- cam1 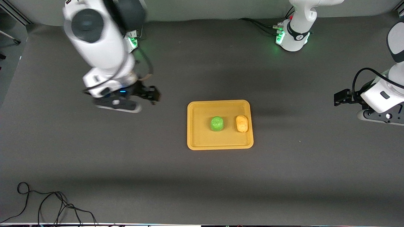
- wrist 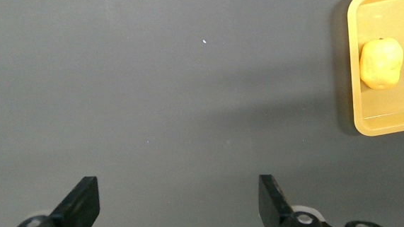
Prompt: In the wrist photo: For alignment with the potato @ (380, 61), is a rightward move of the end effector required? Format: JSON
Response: {"value": true}

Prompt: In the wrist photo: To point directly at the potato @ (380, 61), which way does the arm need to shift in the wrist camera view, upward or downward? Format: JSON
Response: {"value": "up"}

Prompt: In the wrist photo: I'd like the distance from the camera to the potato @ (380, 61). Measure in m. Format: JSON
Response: {"value_m": 0.452}

